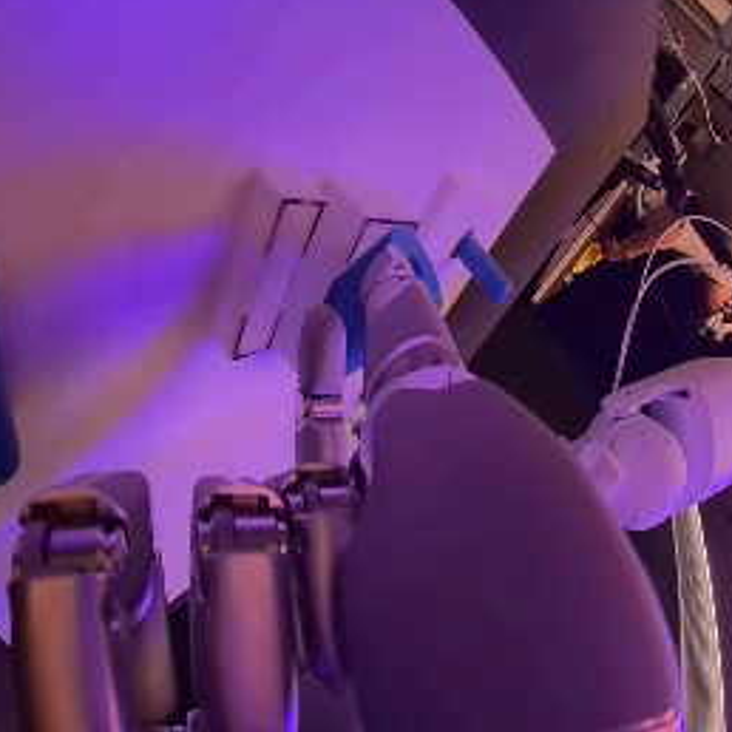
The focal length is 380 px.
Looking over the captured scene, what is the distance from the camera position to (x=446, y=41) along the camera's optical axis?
0.119 meters

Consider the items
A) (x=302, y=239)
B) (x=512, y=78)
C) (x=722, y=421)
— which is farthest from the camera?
(x=722, y=421)

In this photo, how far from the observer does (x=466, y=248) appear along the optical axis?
0.784 ft

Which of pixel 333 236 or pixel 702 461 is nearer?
pixel 333 236

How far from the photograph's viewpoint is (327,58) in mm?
95

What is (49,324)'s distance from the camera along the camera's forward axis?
0.079 meters

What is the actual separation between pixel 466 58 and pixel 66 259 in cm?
14.4

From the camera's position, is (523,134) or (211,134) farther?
(523,134)

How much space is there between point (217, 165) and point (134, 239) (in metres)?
0.026

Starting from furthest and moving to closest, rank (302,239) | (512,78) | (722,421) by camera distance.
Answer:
(722,421) > (512,78) > (302,239)

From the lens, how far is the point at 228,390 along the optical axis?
16.7 cm

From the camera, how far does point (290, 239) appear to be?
0.381ft

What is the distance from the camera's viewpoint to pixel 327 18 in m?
0.086

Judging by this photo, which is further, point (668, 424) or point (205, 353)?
point (668, 424)

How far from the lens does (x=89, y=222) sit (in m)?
0.075

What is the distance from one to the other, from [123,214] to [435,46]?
107mm

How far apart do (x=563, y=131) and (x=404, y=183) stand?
20.1 centimetres

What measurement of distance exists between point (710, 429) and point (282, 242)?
1.260 ft

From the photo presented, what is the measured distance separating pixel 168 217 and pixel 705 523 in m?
3.259

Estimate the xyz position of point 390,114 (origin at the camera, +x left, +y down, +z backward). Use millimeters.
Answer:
(-8, -72, -127)

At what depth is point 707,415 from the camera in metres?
0.270

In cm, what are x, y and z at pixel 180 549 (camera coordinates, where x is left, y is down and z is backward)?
(13.1, 9.8, -23.5)

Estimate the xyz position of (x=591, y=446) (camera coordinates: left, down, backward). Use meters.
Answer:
(-0.196, 0.051, -0.293)
